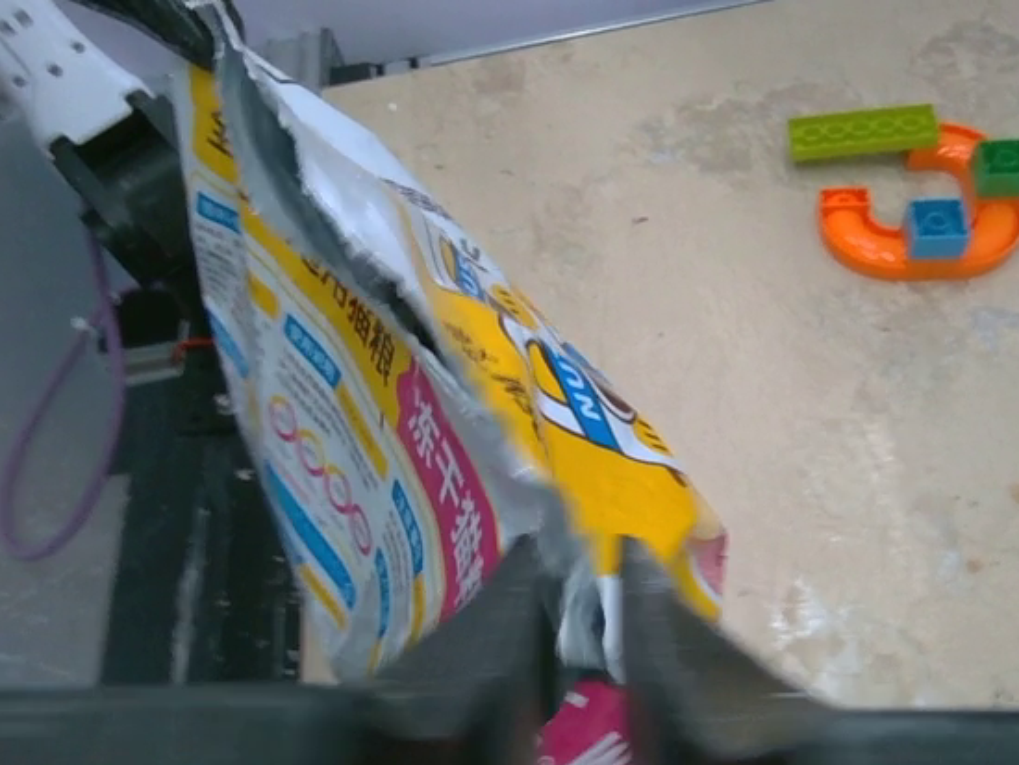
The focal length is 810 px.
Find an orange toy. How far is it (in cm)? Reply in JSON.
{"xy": [866, 245], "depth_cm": 50.3}
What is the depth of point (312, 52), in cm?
67.4
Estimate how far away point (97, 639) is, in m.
0.441
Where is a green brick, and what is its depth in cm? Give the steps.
Pixel: (871, 130)
Endpoints: (790, 141), (937, 124)
Size in pixels = √((937 - 790)² + (141 - 124)²) = 148 px
Physical size ≈ 9.6 cm
Depth = focal length · physical size / size in pixels = 810 · 9.6 / 148 = 52.5 cm
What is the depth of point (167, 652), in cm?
43.4
